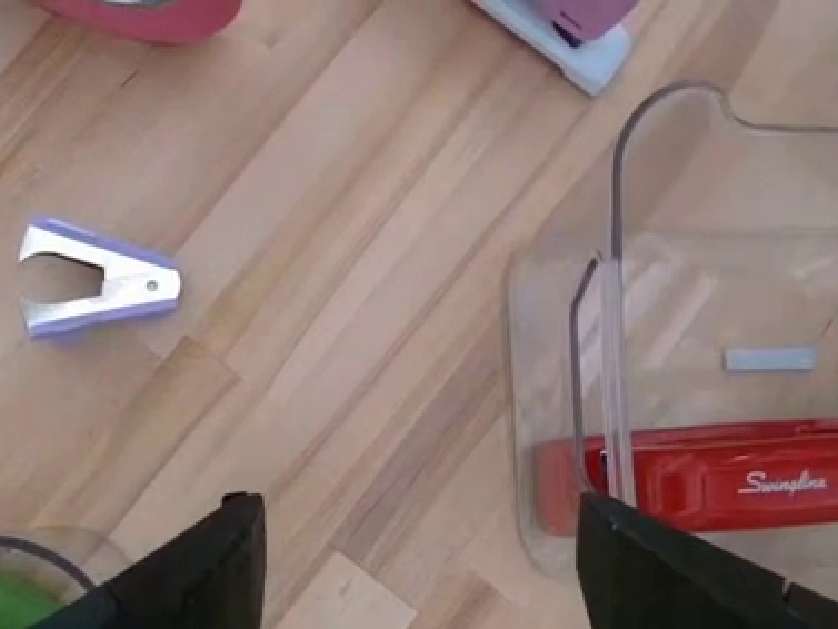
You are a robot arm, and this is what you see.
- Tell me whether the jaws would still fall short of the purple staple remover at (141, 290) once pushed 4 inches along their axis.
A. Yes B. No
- A
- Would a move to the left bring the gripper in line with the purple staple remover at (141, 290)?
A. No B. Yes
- B
